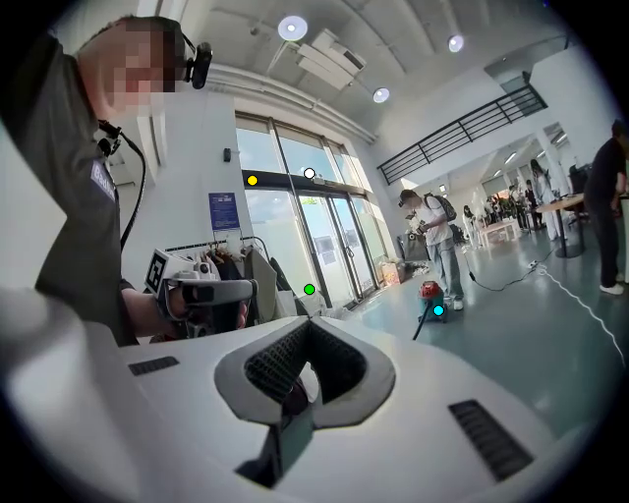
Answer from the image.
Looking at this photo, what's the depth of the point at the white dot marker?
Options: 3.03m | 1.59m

3.03m

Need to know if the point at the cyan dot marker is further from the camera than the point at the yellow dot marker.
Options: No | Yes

No

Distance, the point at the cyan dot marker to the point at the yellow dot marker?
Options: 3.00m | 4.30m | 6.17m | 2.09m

3.00m

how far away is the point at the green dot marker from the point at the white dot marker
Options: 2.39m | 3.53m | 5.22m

2.39m

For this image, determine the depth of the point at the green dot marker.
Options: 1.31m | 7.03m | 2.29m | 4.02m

2.29m

